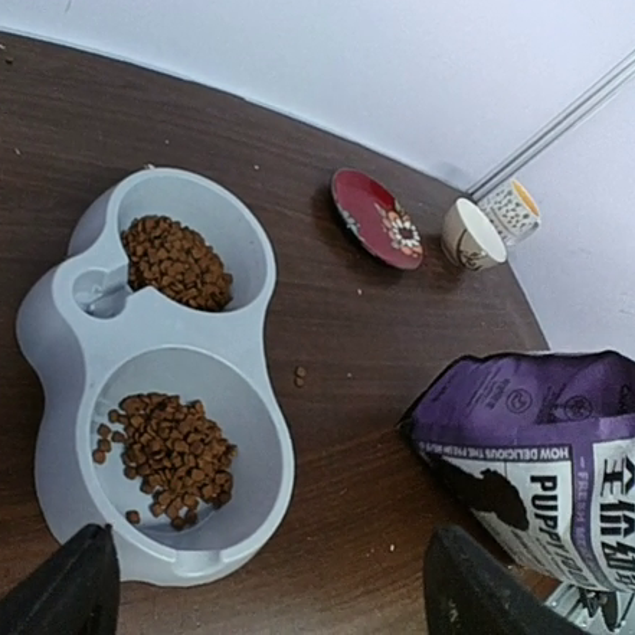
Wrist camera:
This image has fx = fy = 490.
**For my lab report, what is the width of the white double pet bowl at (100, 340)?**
Something like 14.1 cm.

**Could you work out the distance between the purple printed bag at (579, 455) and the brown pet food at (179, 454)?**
approx 28.2 cm

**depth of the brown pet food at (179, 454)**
Somewhere near 28.7 cm.

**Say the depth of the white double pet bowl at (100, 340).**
Somewhere near 26.1 cm.

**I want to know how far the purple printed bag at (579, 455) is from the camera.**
Somewhere near 29.2 cm.

